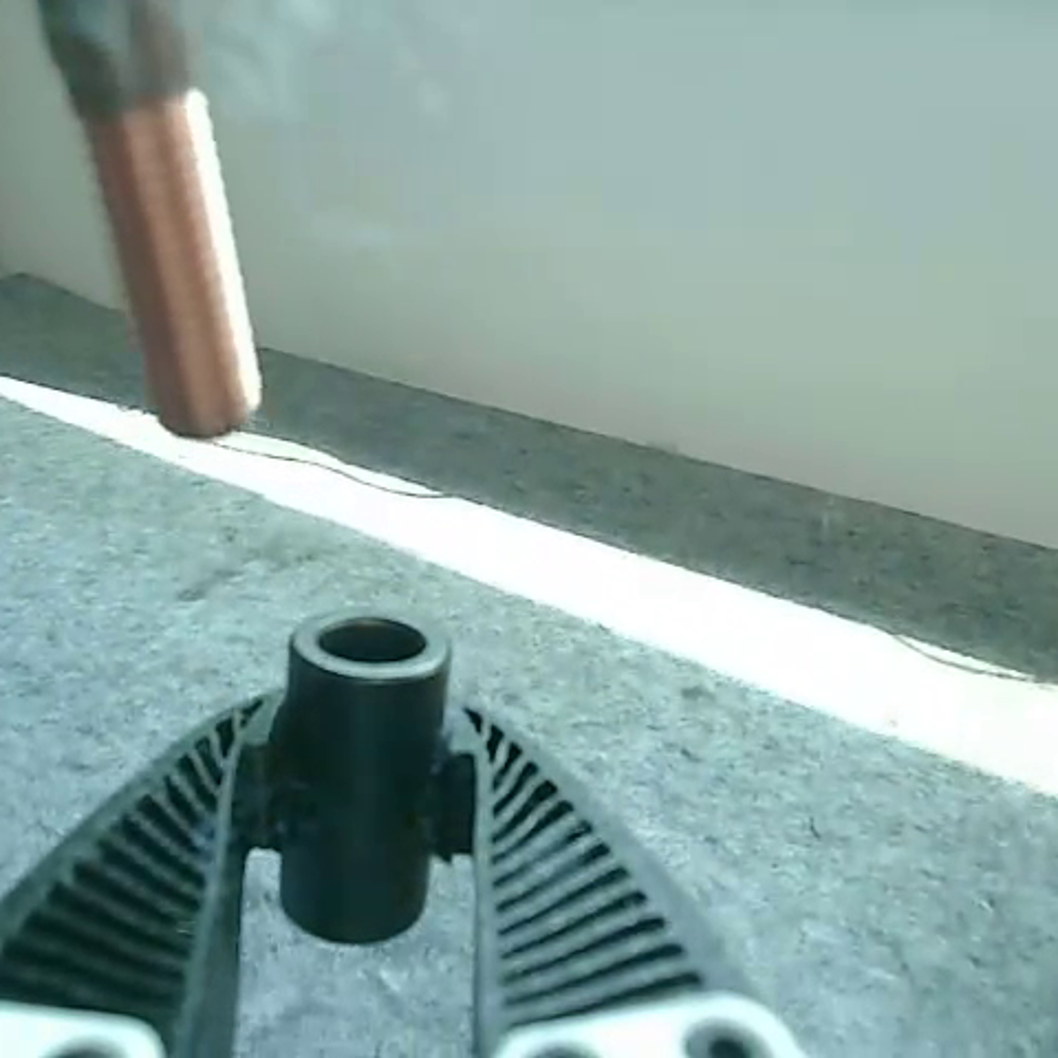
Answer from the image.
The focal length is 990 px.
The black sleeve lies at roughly 112 mm from the camera.
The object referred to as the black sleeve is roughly 40 mm long.
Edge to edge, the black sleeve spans 20 mm.
